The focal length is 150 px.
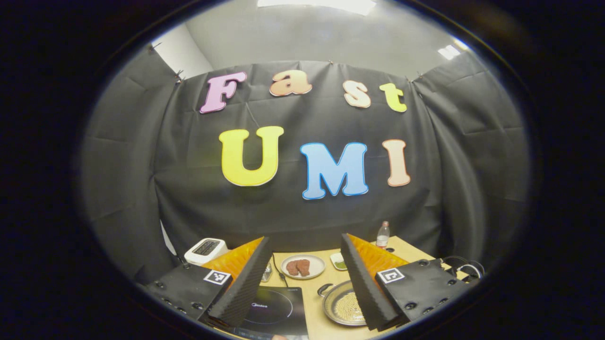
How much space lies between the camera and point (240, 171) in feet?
2.51

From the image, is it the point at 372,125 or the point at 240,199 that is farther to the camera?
the point at 372,125

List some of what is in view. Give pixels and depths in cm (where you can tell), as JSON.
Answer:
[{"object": "pot", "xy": [342, 307]}, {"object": "bottle", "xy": [383, 234], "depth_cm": 64.0}, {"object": "cooktop", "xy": [276, 309]}, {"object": "meat plate", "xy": [302, 267], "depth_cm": 58.5}]

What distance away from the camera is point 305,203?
78.3 cm

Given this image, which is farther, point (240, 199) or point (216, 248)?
point (240, 199)

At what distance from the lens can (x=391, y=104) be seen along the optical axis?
90.2 cm

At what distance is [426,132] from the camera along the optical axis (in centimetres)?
86.8

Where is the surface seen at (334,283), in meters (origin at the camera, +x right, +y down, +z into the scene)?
(0.139, 0.543, 0.466)

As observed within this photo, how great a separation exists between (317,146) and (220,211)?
687 millimetres

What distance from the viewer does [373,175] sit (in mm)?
828

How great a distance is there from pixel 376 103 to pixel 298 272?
127.6 cm

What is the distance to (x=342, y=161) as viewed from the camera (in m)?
0.82

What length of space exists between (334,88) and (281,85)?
0.36 meters

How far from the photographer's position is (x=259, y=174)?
2.537 ft

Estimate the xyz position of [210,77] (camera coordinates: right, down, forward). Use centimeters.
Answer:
(-72.5, -84.0, 79.1)

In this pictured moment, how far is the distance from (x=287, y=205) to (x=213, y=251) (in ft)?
1.51

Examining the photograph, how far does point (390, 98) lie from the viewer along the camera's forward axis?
2.980 feet

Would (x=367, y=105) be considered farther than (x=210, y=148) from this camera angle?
Yes
